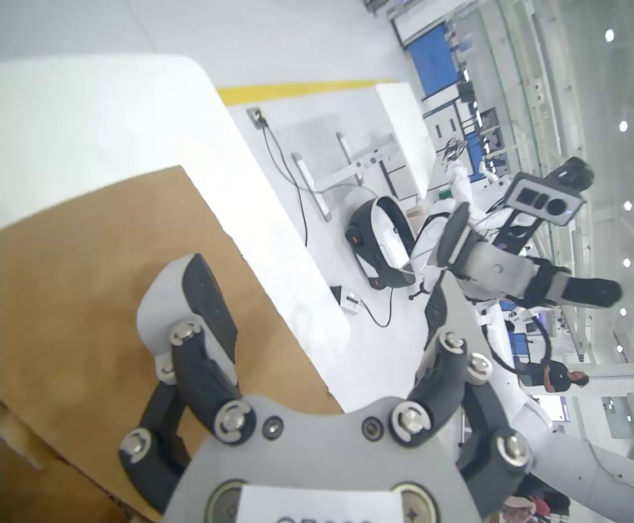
From this vantage point, how far off is pixel (301, 15)?
[A] 1.32 metres
[B] 2.10 metres
B
What is the Euclidean distance between pixel (114, 111) and pixel (378, 102)?
[A] 3.51 metres
[B] 1.19 metres
[C] 0.69 metres
[D] 2.04 metres
A
Need to know the nearer one: pixel (378, 102) or pixel (288, 105).
[A] pixel (378, 102)
[B] pixel (288, 105)
B
Which object lies further away from the lens, pixel (334, 48) or pixel (114, 111)?
[A] pixel (114, 111)
[B] pixel (334, 48)
B
